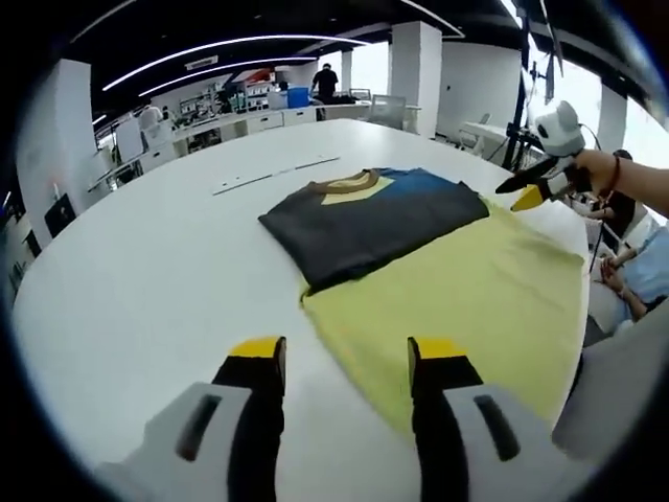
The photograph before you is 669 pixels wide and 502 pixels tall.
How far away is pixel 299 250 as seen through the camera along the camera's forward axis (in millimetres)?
232

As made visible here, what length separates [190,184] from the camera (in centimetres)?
43.1

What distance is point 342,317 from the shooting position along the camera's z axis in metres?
0.17

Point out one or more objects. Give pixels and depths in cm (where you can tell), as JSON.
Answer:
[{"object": "folded garment", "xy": [371, 214], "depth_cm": 29.0}, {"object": "yellow template", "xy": [460, 293], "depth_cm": 19.1}, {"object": "white desk", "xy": [125, 272]}]

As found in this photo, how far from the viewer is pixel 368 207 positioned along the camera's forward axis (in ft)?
1.00

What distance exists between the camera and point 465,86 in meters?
3.40

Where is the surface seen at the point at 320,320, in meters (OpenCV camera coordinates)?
(-0.019, 0.061, 0.172)

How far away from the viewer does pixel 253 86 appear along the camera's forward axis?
450.6 cm

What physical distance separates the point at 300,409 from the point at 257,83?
683.4 centimetres

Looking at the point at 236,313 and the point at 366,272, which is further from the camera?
the point at 366,272

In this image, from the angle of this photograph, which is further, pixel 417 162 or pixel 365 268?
pixel 417 162

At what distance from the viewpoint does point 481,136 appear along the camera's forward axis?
1842mm

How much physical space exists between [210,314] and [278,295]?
0.231 ft

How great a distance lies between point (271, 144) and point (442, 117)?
17.228 feet

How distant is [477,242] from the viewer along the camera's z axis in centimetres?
25.1

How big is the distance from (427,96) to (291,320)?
16.288 ft

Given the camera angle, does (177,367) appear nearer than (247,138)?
Yes

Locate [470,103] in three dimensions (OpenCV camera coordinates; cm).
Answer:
(280.8, -316.4, 352.3)
